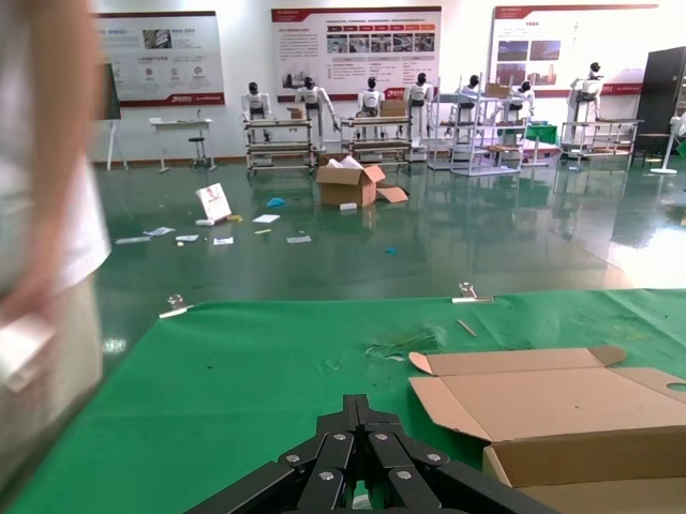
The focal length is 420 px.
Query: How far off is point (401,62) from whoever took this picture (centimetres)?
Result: 556.2 centimetres
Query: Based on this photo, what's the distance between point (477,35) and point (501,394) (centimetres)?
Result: 621.5 centimetres
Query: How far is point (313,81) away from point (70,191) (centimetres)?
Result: 541.0 centimetres
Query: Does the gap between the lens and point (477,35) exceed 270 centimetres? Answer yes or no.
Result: yes
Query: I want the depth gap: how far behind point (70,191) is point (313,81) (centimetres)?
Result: 495.3 centimetres
